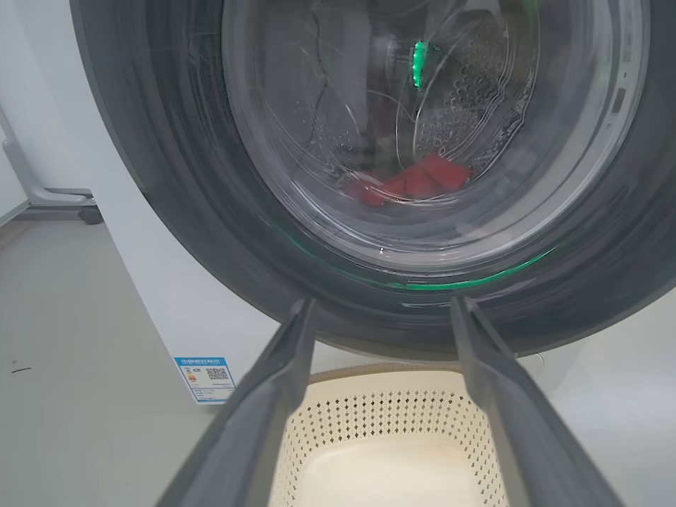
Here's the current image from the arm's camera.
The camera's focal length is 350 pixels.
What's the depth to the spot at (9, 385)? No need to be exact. 459 mm
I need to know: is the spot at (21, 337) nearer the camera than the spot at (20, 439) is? No
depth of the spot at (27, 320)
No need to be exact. 538 mm
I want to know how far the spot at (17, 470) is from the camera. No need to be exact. 387 mm
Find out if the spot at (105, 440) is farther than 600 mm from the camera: No
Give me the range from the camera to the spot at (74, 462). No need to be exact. 402 mm
